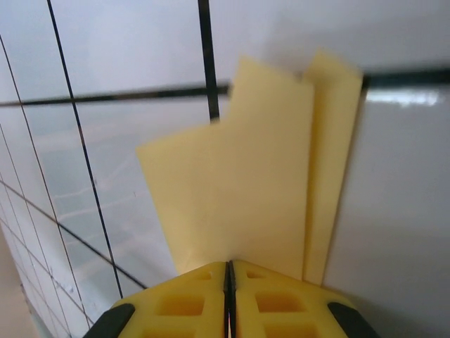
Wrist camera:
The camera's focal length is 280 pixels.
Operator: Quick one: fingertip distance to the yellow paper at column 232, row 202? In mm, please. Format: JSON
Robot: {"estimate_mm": 27}
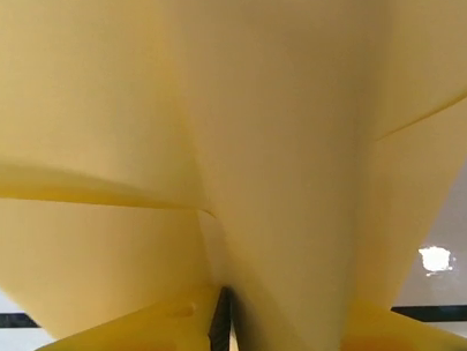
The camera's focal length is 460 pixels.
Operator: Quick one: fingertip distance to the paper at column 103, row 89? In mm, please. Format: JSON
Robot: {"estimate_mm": 53}
